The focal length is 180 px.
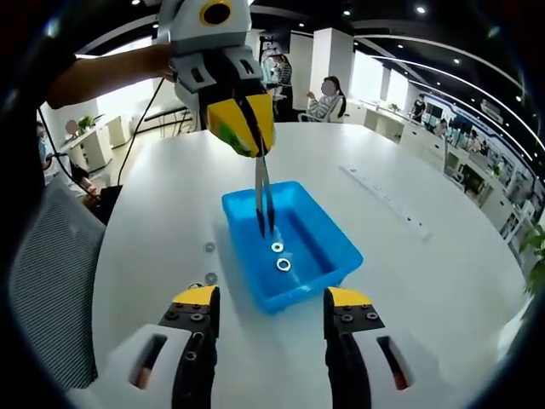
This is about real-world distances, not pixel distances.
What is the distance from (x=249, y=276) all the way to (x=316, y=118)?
1.999 metres

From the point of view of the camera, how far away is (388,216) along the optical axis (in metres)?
0.312

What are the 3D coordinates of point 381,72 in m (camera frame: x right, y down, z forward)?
(3.131, -3.951, 3.348)

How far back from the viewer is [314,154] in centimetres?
50.2

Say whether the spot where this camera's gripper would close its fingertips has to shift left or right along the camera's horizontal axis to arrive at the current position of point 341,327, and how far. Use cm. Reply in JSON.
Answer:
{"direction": "right", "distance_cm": 2.6}

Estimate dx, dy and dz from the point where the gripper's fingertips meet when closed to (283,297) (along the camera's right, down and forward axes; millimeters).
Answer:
(4, 16, 18)

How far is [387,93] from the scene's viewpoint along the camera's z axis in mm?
3831

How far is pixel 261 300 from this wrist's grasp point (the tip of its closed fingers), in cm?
2.7

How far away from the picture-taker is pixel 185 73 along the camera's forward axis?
104mm

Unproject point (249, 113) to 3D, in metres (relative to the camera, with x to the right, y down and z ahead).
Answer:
(-0.017, -0.069, 0.118)

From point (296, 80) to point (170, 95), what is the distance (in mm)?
2865

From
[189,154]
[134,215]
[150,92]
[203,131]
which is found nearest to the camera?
[134,215]

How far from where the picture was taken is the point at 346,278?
212 mm

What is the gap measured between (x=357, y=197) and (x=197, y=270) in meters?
0.328

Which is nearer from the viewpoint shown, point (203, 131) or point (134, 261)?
point (134, 261)

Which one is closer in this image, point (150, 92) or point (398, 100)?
point (150, 92)

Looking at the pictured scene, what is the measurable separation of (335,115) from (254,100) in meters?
2.108

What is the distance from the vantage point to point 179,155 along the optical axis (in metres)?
0.473

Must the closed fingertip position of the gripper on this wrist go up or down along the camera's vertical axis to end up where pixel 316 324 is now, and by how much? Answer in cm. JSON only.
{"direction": "down", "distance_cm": 6.7}

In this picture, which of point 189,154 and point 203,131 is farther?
point 203,131

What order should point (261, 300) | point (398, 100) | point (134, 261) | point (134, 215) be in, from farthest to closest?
1. point (398, 100)
2. point (134, 215)
3. point (134, 261)
4. point (261, 300)

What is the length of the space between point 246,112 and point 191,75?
0.062 meters

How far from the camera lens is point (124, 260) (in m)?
0.199

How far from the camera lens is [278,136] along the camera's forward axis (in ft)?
2.002

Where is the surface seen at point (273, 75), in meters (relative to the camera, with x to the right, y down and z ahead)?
(0.000, -1.471, 1.595)

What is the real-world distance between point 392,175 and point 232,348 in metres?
0.565

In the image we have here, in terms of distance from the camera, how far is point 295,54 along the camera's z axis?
2.953 metres
